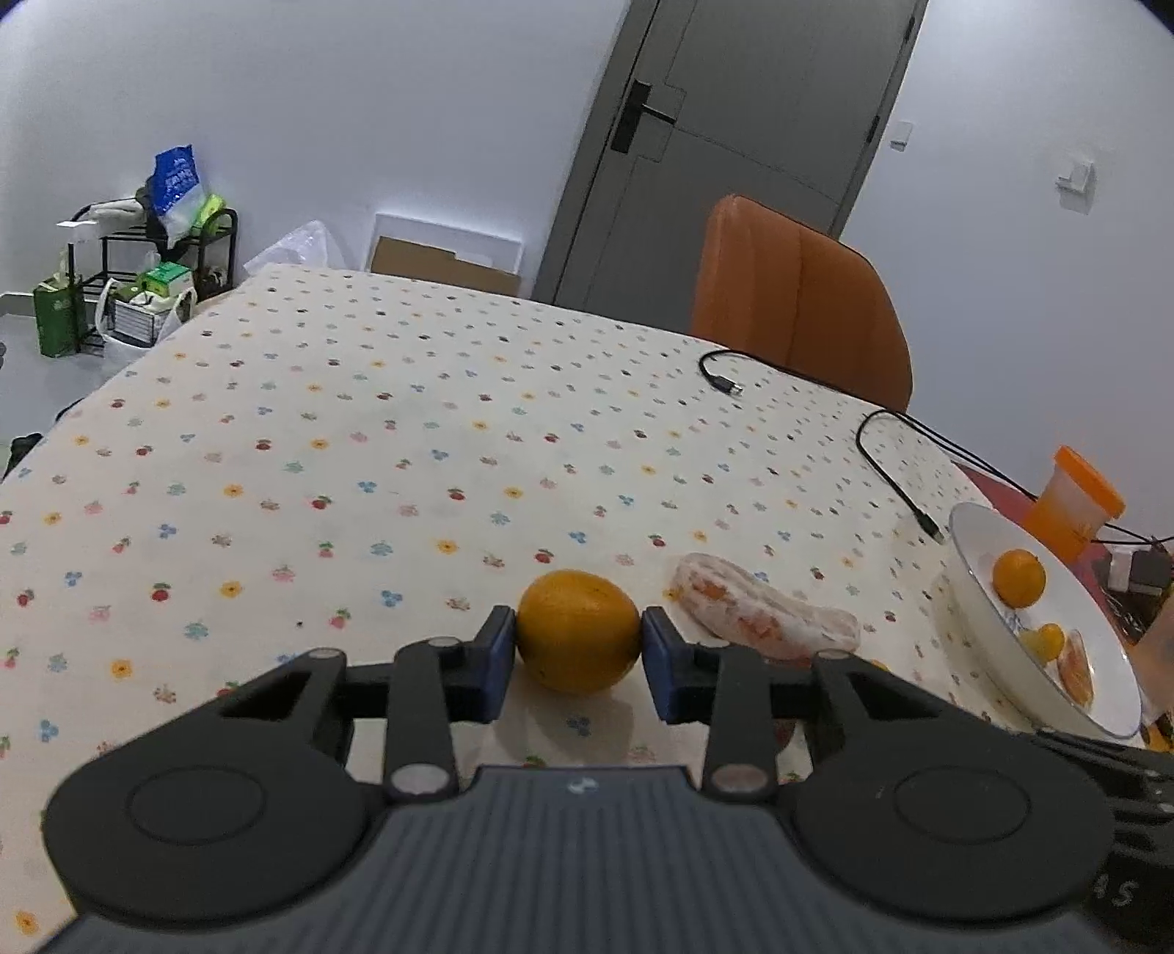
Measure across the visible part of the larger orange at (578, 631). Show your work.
Real size ≈ 3.5 cm
Endpoints: (578, 571), (578, 694)
Apparent size = 694 - 571 = 123 px
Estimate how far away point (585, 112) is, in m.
1.290
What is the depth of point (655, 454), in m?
0.303
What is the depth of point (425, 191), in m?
1.382
